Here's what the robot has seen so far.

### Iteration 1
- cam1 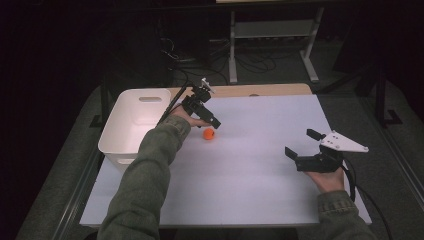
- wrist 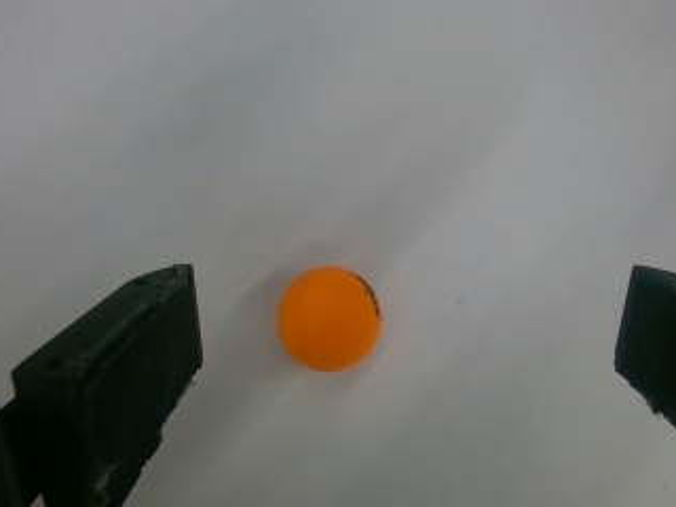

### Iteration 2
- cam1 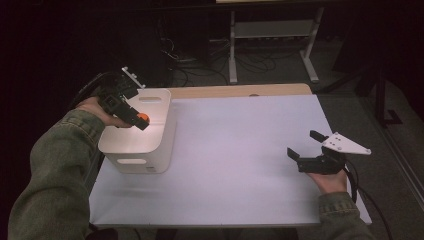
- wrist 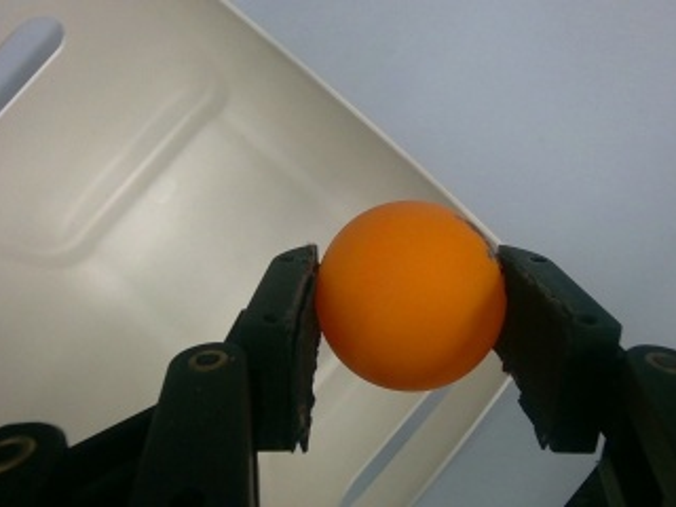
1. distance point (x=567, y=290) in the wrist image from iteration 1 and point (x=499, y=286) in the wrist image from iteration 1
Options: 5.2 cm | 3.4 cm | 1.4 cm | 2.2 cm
3.4 cm
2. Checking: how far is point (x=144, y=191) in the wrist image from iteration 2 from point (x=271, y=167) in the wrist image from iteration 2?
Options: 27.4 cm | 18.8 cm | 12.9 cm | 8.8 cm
8.8 cm
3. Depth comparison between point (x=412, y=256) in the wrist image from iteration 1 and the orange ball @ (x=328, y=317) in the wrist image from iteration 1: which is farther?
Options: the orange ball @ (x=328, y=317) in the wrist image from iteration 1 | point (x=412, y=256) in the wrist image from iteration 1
point (x=412, y=256) in the wrist image from iteration 1
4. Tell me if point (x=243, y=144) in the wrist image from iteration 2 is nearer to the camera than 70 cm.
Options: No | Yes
Yes
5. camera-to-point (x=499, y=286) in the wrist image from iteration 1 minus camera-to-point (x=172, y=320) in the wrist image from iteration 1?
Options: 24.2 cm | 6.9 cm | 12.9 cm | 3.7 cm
12.9 cm
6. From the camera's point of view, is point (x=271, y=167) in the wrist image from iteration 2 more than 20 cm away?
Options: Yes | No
Yes
